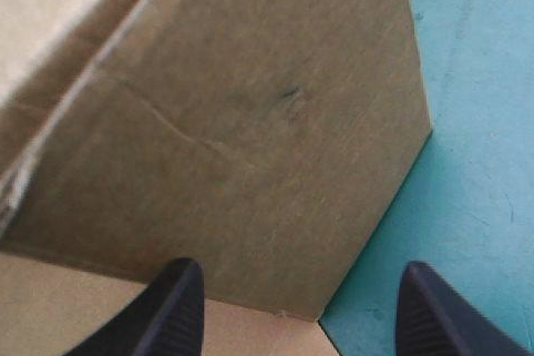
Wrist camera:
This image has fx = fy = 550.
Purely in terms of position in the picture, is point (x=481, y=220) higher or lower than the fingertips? higher
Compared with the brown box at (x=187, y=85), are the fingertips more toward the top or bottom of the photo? bottom
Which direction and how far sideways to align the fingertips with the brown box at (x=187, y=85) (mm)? left 20 mm
